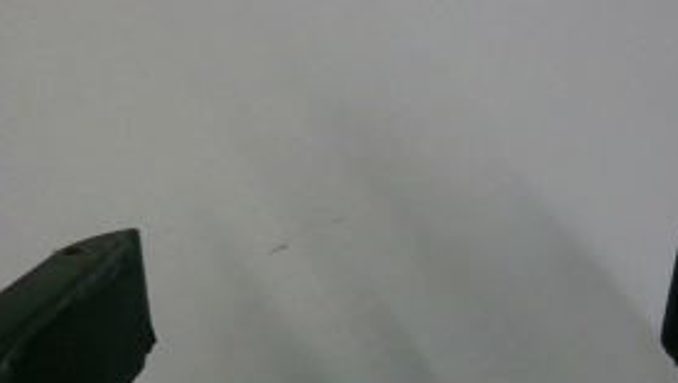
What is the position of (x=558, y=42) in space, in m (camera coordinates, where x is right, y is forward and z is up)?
(0.080, 0.193, 0.054)

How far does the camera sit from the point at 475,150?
6.71 inches

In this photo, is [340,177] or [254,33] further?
[254,33]

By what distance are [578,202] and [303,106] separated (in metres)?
0.092

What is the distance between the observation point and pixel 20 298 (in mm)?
67

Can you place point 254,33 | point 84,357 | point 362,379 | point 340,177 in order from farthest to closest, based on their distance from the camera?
point 254,33
point 340,177
point 362,379
point 84,357

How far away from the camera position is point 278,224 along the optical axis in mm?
156

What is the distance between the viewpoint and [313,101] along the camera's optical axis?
0.576 feet

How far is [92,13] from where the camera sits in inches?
7.37

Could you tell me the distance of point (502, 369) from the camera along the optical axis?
140mm

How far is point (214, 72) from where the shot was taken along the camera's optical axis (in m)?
0.179

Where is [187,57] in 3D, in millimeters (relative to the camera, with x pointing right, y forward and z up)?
(-50, 181, 44)

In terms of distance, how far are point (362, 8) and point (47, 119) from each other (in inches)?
4.34

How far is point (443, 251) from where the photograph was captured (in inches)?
6.09

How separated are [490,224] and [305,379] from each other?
70 mm

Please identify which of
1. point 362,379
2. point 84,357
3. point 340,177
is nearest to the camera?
point 84,357

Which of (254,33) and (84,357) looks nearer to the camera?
(84,357)

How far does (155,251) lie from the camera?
0.494 ft

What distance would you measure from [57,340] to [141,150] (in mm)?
107

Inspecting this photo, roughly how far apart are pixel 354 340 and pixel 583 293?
6.8 centimetres

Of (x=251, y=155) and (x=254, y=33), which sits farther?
(x=254, y=33)

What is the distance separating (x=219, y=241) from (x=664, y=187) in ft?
0.461

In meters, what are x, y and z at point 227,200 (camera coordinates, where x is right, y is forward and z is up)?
(-0.033, 0.159, -0.003)
